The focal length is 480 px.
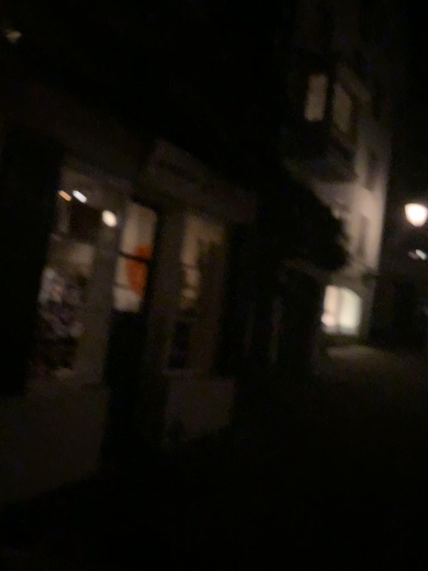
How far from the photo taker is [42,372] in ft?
11.4

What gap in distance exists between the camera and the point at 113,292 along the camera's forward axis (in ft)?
14.0

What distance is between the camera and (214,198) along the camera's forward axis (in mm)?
4781

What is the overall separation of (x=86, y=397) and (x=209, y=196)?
2.18 m

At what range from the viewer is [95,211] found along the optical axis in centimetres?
384

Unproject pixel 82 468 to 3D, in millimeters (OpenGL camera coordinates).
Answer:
(-1019, -1474, -3766)

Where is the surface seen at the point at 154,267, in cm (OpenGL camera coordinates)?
(-58, 11, -472)

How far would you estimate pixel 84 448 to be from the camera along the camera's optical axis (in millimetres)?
3785

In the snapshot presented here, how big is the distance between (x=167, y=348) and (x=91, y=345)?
3.06 feet

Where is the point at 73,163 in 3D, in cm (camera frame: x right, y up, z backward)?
(-102, 85, -352)

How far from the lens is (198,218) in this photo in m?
4.78

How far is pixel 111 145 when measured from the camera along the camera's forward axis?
12.2 ft

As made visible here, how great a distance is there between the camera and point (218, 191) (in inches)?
187

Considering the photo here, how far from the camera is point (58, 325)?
3787mm
